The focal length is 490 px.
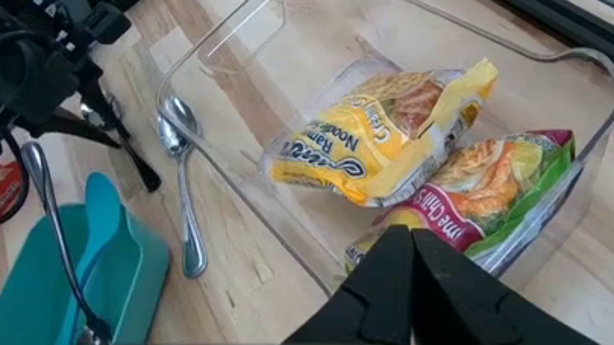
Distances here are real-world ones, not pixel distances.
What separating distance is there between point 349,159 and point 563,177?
0.12m

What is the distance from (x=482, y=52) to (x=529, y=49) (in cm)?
3.5

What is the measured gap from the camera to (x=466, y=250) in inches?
7.91

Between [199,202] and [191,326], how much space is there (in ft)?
0.34

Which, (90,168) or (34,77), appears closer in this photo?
(34,77)

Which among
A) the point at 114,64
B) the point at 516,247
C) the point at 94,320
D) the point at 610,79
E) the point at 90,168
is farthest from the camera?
the point at 114,64

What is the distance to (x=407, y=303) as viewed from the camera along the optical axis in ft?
0.23

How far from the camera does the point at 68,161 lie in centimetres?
54.5

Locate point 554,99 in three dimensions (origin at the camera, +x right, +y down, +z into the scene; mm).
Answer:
(172, -51, 323)

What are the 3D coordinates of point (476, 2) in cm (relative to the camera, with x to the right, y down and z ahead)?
(14.3, -14.4, 39.7)

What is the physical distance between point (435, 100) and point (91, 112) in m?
0.40

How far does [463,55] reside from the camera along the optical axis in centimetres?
37.7

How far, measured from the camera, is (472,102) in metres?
0.27

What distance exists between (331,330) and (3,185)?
0.57m

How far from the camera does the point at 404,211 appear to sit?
257mm

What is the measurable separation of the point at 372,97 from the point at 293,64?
176 mm

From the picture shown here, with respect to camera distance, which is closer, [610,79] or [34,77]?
[610,79]

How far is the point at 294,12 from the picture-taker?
0.50 metres

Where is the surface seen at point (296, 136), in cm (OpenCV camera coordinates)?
(-0.6, -2.4, 32.7)

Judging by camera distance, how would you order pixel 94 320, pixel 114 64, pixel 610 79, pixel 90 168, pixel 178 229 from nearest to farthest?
1. pixel 610 79
2. pixel 94 320
3. pixel 178 229
4. pixel 90 168
5. pixel 114 64

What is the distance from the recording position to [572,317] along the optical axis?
0.846 feet

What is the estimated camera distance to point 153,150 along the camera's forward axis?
49.0cm

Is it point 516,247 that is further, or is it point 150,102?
point 150,102
